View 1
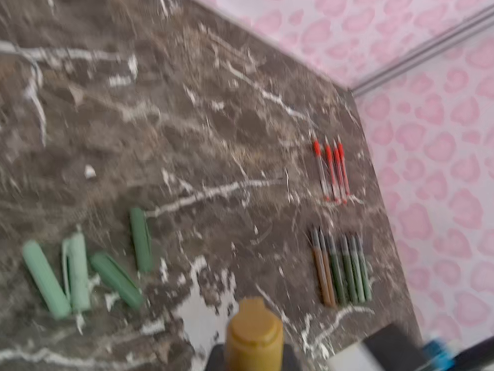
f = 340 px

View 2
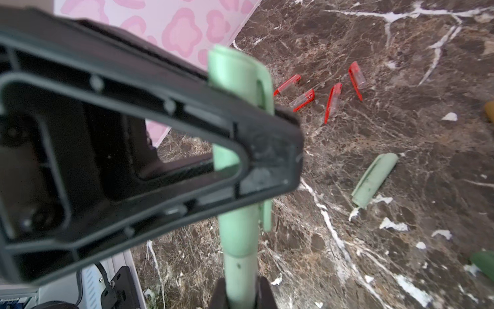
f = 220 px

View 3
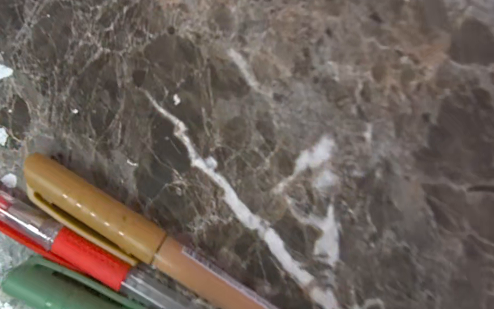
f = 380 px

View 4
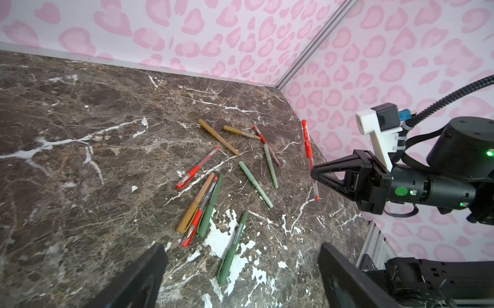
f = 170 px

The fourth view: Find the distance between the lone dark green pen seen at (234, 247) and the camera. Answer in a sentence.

The lone dark green pen seen at (234, 247) is at a depth of 33.4 centimeters.

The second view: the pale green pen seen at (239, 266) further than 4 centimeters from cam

yes

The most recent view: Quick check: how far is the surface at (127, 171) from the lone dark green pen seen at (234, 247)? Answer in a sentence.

The surface at (127, 171) and the lone dark green pen seen at (234, 247) sit about 23.7 centimeters from each other.

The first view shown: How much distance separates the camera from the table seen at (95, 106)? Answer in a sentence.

From the look of it, the table seen at (95, 106) is 34.3 centimeters from the camera.

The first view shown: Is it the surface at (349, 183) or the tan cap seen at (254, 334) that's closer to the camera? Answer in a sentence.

In the comparison between the surface at (349, 183) and the tan cap seen at (254, 334), the closer to the camera is the tan cap seen at (254, 334).

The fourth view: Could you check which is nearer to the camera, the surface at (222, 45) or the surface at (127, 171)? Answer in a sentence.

Of the surface at (222, 45) and the surface at (127, 171), the camera is closer to the surface at (127, 171).

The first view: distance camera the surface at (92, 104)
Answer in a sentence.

In camera coordinates, the surface at (92, 104) has a depth of 34.3 centimeters.

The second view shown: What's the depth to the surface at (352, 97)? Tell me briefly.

The scene depth at the surface at (352, 97) is 27.5 centimeters.

